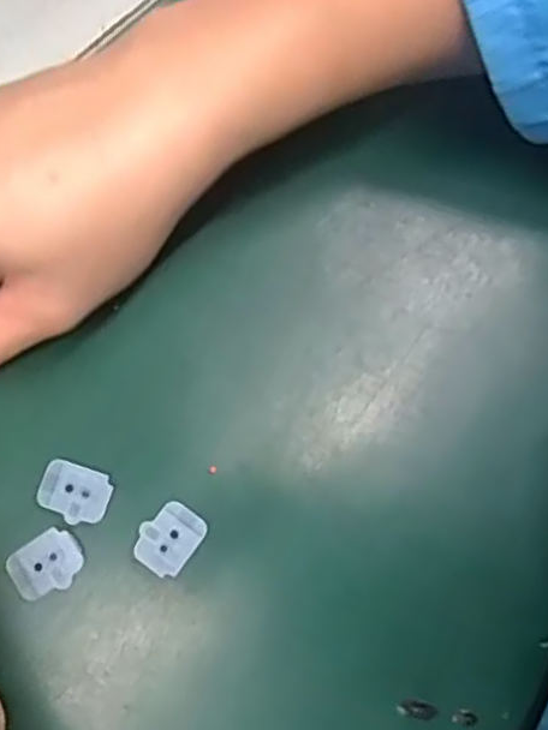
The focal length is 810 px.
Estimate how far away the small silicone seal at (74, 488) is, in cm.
25.2
